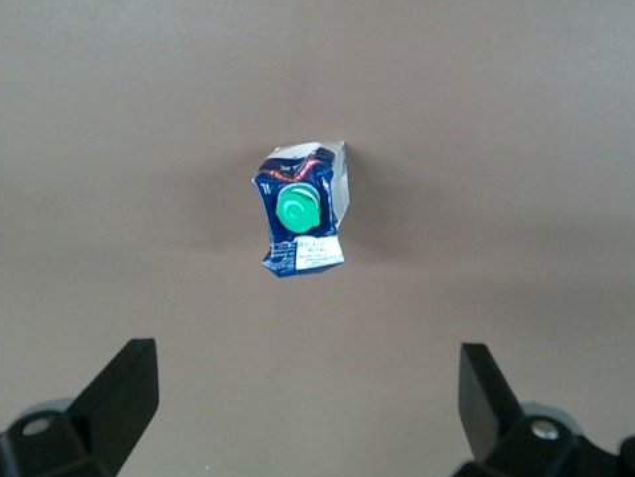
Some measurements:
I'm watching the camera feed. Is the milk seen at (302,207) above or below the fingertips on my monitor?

The milk seen at (302,207) appears above the fingertips in the 2D image.

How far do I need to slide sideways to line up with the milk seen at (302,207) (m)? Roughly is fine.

About 0.02 metres left, I think.

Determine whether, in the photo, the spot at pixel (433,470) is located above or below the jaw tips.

The spot at pixel (433,470) appears below the jaw tips in the photo.

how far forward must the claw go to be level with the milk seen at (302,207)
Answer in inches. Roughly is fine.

Looks like 7 inches.

